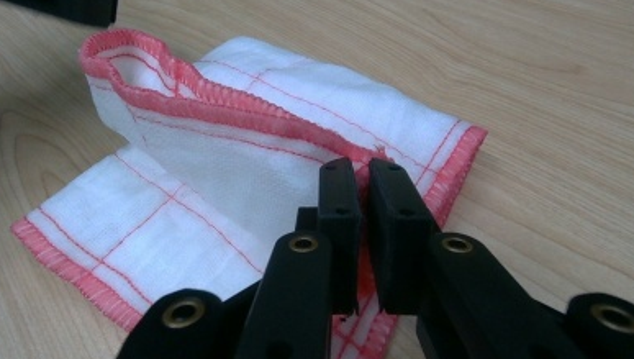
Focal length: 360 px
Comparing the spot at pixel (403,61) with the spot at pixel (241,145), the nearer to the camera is the spot at pixel (241,145).
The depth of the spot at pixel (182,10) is 25.7 cm.
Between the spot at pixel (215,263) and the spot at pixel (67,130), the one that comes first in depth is the spot at pixel (215,263).
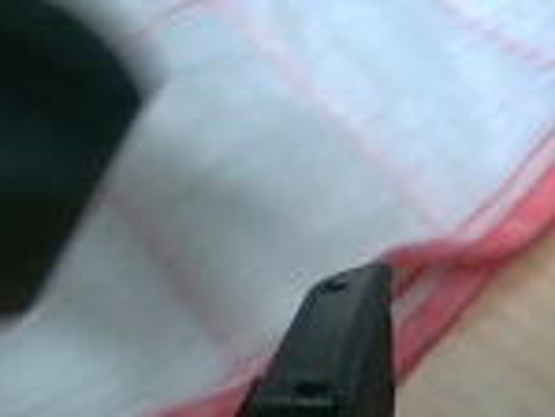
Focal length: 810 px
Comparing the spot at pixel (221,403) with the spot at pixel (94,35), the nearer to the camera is the spot at pixel (94,35).
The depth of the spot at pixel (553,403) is 13.7 cm.
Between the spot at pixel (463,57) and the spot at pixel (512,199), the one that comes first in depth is the spot at pixel (512,199).
